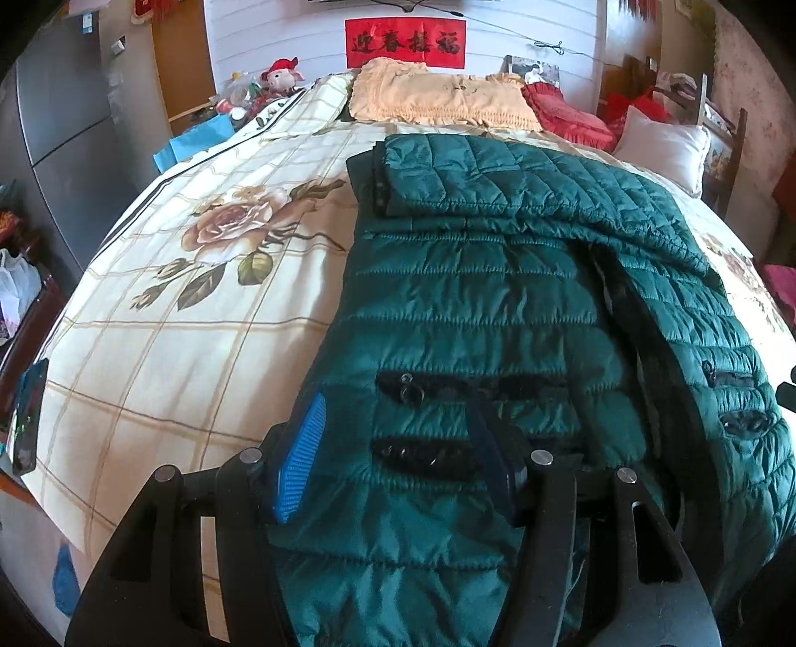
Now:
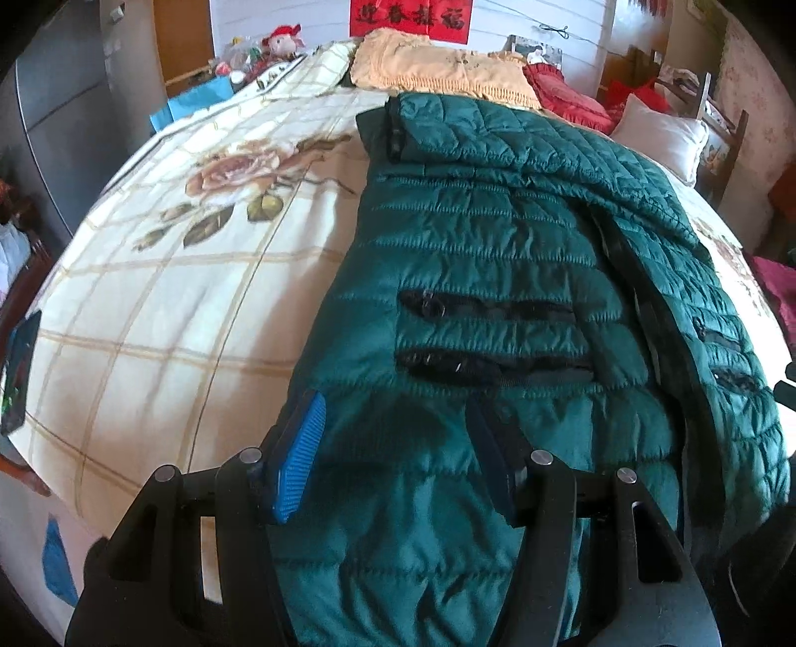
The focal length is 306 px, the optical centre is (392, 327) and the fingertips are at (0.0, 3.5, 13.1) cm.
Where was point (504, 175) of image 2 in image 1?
[498, 223]
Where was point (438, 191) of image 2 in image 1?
[426, 249]
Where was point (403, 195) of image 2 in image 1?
[389, 256]
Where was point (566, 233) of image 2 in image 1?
[564, 286]
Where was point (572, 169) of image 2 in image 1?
[571, 210]
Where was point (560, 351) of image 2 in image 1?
[548, 433]
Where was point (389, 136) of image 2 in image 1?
[374, 188]
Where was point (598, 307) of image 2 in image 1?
[594, 375]
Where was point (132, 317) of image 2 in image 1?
[131, 380]
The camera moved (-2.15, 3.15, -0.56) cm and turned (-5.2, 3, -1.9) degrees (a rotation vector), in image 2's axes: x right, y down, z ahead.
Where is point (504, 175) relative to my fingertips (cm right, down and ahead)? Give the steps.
Same point in image 1: (498, 223)
Lens distortion: too large to triangulate
Depth by eye ≈ 24.3 cm
Right of the camera ≈ 10.3 cm
Down from the camera ≈ -13.9 cm
Offset = (right, down, depth) - fingertips = (10.3, -13.9, 24.3) - (0.0, 3.5, 13.1) = (10.3, -17.4, 11.2) cm
Between the fingers? no
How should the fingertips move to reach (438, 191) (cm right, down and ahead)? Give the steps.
Same point in image 1: (426, 249)
Lens distortion: too large to triangulate
Depth by eye ≈ 24.0 cm
Right of the camera ≈ 3.8 cm
Down from the camera ≈ -11.5 cm
Offset = (right, down, depth) - fingertips = (3.8, -11.5, 24.0) - (0.0, 3.5, 13.1) = (3.8, -15.0, 10.9) cm
Between the fingers? no
